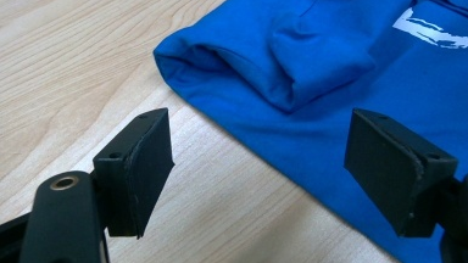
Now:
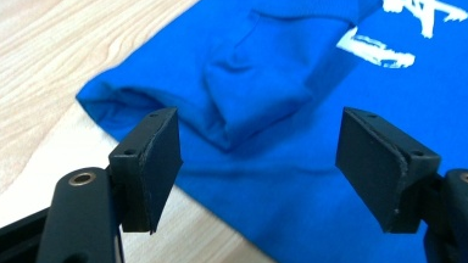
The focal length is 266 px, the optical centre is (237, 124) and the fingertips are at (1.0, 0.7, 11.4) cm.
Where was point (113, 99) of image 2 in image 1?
[185, 57]
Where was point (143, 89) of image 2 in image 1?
[215, 47]
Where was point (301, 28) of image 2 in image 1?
[364, 2]
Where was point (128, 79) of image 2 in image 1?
[203, 37]
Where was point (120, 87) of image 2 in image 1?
[195, 43]
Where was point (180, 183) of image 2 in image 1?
[244, 138]
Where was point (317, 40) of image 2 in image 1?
[380, 13]
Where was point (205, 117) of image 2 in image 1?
[268, 80]
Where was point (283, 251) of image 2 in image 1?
[344, 206]
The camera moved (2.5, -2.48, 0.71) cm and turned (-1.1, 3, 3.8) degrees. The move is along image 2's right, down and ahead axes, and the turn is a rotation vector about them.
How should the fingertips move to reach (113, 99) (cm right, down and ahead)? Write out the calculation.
Match in image 1: (185, 57)
Lens distortion: small
Corrected for the turn = (185, 57) rotated by (1.1, -3, -3.8) degrees = (165, 55)
Disparity in x = 165 - 113 = 52 px
Pixels from centre = 165 - 237 = -72 px
Depth = (focal length · move right - pixels from centre · move ahead) / disparity = (266 · 2.5 - (-72) · 0.71) / 52 = (665 - (-51.12)) / 52 = 716.12 / 52 = 13.8 cm
Right of the camera = (x - centre x) · depth / focal length = (113 - 237) · 13.8 / 266 = -6.4 cm
Down from the camera = (y - centre y) · depth / focal length = (99 - 124) · 13.8 / 266 = -1.3 cm
From the fingertips = (right, down, depth) - fingertips = (-6.4, -1.3, 13.8) - (1.0, 0.7, 11.4) = (-7.4, -2.0, 2.4) cm
Is that point where the fingertips would close? no
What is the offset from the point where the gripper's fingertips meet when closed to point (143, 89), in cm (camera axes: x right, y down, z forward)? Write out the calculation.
Match in image 1: (215, 47)
Lens distortion: small
Corrected for the turn = (215, 47) rotated by (1.1, -3, -3.8) degrees = (195, 43)
Disparity in x = 195 - 143 = 52 px
Pixels from centre = 195 - 237 = -42 px
Depth = (focal length · move right - pixels from centre · move ahead) / disparity = (266 · 2.5 - (-42) · 0.71) / 52 = (665 - (-29.82)) / 52 = 694.82 / 52 = 13.4 cm
Right of the camera = (x - centre x) · depth / focal length = (143 - 237) · 13.4 / 266 = -4.7 cm
Down from the camera = (y - centre y) · depth / focal length = (89 - 124) · 13.4 / 266 = -1.8 cm
From the fingertips = (right, down, depth) - fingertips = (-4.7, -1.8, 13.4) - (1.0, 0.7, 11.4) = (-5.7, -2.5, 2.0) cm
Is that point where the fingertips would close? no
